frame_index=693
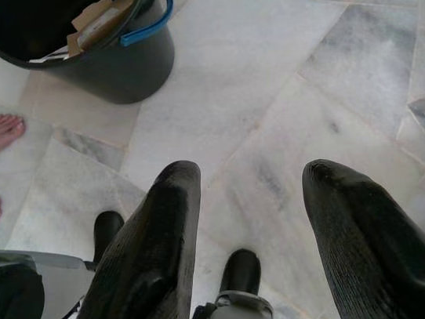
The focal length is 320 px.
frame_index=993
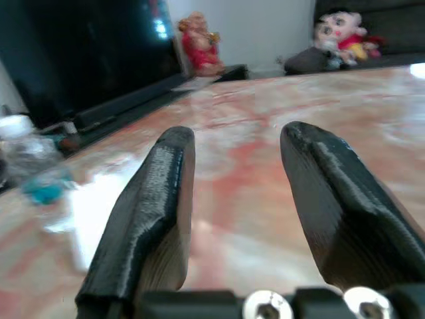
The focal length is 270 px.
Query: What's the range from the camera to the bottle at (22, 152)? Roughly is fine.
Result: roughly 11 in
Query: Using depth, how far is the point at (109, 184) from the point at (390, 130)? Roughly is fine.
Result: roughly 14 in
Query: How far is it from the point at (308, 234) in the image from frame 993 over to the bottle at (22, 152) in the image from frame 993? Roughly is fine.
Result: roughly 12 in
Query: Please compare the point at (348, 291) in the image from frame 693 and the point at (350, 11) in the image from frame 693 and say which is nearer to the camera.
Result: the point at (348, 291) in the image from frame 693
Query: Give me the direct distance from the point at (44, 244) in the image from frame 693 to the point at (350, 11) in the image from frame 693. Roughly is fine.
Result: roughly 33 in
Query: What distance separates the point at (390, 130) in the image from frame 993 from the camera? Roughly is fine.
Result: roughly 14 in
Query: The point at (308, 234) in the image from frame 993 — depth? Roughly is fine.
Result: roughly 3 in
